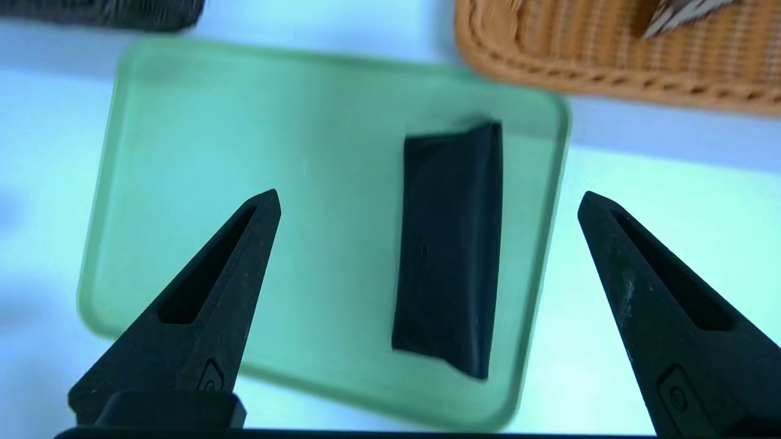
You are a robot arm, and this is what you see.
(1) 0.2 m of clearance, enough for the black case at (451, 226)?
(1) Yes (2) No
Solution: (1) Yes
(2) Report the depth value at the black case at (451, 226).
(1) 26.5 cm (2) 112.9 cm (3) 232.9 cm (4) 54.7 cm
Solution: (1) 26.5 cm
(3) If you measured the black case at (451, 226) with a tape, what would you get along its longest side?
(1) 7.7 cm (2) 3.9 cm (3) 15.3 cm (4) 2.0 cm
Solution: (3) 15.3 cm
